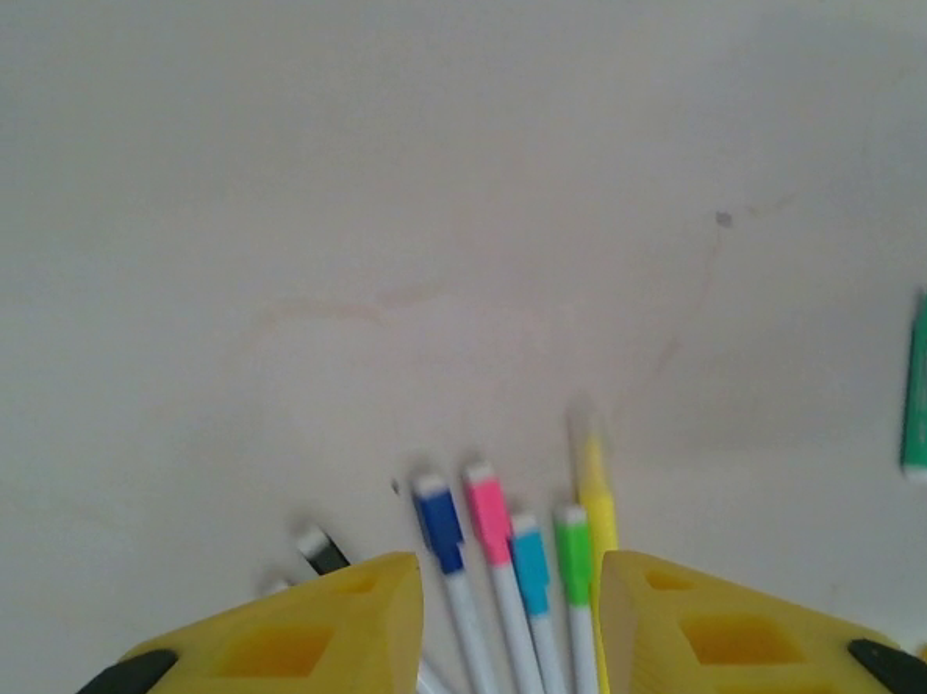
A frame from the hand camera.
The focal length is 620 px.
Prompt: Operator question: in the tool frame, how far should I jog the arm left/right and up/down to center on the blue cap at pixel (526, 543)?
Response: Right: 0.8 centimeters, down: 10.5 centimeters.

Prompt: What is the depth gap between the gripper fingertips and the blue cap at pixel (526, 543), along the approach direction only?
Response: Around 12.2 centimeters.

